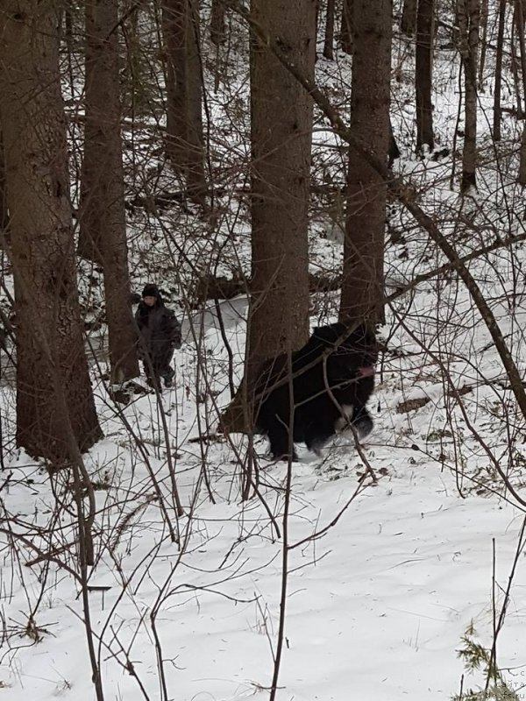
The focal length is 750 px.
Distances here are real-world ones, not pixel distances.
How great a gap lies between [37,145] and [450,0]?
1514 centimetres

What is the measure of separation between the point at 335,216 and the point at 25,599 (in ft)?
8.35

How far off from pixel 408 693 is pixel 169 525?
2.07 metres

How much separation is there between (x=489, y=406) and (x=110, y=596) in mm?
4359

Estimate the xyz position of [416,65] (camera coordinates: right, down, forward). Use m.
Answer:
(4.01, -7.44, 19.67)

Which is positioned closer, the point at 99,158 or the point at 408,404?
the point at 408,404

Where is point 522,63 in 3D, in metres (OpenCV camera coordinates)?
(1.99, -2.20, 5.78)

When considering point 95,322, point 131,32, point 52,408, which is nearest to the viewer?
point 95,322

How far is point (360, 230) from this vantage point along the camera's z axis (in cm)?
982

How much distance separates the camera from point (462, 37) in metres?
11.9

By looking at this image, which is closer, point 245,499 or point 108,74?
point 245,499

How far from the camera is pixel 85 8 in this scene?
31.1 ft

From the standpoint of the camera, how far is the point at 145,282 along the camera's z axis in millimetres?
15172

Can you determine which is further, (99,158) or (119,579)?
(99,158)

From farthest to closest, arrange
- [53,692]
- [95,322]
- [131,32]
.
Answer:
[131,32], [95,322], [53,692]

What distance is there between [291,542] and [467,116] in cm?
1186

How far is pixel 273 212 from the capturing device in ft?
23.5

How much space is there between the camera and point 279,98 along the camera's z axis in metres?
6.89

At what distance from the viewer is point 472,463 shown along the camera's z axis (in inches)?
223

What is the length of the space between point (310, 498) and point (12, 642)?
245 cm

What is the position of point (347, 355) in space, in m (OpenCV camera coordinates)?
(0.71, 0.04, 6.29)

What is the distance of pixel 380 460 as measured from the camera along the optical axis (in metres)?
6.13

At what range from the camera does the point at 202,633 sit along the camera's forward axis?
3338mm
